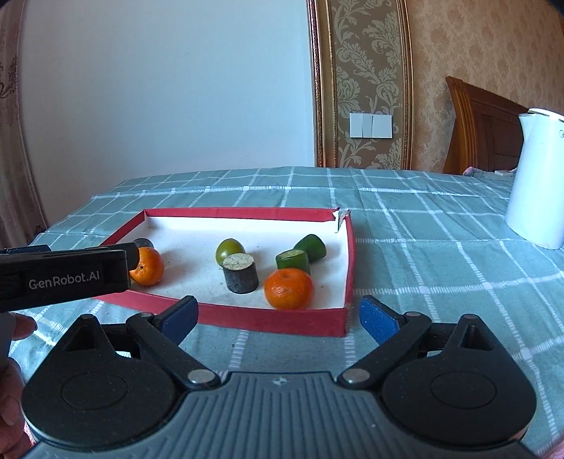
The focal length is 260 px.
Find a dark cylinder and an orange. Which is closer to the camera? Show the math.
Dark cylinder: pixel (239, 270), depth ≈ 24.8 cm
Orange: pixel (288, 289), depth ≈ 22.4 cm
Compare the depths: 22.4 < 24.8
Closer to the camera: orange
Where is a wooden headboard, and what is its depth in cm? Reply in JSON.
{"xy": [486, 141], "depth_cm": 86.0}
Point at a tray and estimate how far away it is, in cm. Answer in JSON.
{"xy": [187, 236], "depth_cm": 37.1}
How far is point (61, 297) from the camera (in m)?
0.078
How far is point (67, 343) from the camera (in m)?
0.057
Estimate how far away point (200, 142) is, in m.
0.859
